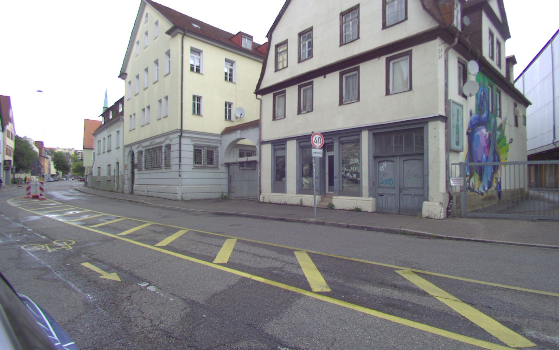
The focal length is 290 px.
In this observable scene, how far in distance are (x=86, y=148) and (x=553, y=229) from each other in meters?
62.4

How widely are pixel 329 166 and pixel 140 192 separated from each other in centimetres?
1675

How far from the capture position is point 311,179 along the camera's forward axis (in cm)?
1508

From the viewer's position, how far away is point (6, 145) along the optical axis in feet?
148

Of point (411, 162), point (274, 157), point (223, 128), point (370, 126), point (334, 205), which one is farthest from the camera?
point (223, 128)

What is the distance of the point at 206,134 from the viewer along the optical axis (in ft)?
66.6

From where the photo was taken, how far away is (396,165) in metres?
11.9

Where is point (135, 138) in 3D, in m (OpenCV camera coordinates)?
(-11.98, -2.98, 24.87)

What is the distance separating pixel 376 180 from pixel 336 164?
6.77 ft

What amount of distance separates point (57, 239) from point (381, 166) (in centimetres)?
1133

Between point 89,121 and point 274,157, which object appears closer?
point 274,157

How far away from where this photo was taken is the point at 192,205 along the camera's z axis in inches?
662

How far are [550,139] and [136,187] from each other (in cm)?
4344

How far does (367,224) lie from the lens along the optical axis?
9610 mm

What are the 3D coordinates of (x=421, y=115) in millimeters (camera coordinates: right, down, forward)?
(5475, -2133, 10861)

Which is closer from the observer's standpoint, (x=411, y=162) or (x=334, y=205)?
(x=411, y=162)

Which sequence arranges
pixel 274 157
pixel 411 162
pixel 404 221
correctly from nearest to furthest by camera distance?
pixel 404 221, pixel 411 162, pixel 274 157

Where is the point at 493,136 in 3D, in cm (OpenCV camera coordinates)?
(1116, -188, 1487)

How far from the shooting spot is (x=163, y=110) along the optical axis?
20.6m

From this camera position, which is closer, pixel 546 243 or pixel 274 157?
pixel 546 243

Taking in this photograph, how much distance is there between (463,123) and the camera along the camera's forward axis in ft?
38.1

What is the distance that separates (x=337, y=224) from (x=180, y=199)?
12.3 m

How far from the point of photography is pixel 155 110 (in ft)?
70.9
